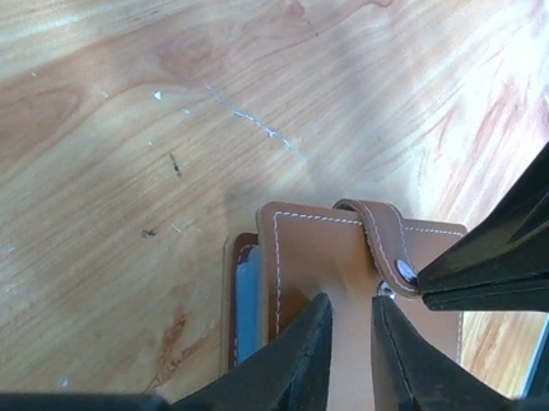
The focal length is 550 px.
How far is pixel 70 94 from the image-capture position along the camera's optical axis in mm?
124

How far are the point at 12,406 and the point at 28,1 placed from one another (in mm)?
104

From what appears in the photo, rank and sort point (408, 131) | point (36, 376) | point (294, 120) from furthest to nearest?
1. point (408, 131)
2. point (294, 120)
3. point (36, 376)

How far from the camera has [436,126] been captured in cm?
25.2

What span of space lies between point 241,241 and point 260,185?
19mm

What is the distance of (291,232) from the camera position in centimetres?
15.2

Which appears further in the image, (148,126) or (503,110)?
(503,110)

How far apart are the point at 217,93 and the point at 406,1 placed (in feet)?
0.403

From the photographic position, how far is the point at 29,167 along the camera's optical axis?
4.60 inches

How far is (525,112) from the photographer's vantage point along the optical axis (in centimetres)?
35.1

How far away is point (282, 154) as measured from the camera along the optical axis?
0.172 meters

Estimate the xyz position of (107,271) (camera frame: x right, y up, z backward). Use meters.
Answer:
(-0.036, -0.015, -0.127)

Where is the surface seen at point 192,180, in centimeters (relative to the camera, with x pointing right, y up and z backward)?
(-2.0, 0.6, -14.6)

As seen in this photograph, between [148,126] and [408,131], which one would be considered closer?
[148,126]

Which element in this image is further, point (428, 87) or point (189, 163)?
point (428, 87)

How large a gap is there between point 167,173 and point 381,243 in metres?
0.067

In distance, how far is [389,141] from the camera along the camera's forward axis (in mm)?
219

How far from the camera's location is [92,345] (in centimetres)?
12.4

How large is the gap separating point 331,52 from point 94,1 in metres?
0.087

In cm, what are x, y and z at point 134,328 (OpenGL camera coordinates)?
(-3.2, -2.9, -13.1)

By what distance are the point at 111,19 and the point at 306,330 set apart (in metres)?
0.082

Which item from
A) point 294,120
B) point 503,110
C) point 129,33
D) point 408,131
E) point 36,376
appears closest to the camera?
point 36,376

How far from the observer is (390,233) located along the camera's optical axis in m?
0.171
